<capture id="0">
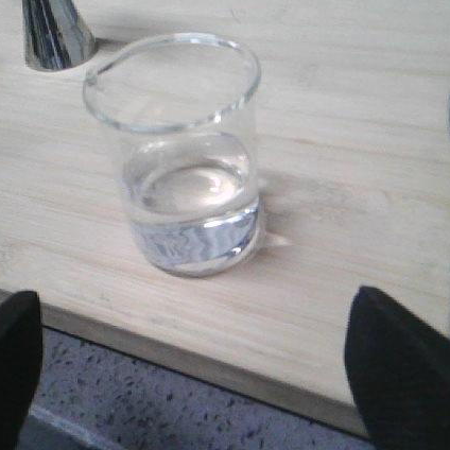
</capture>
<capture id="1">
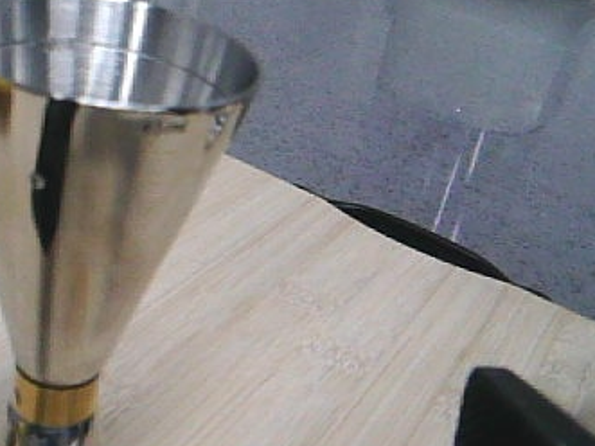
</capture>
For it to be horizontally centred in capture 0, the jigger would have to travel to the right.
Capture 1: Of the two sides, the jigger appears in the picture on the left.
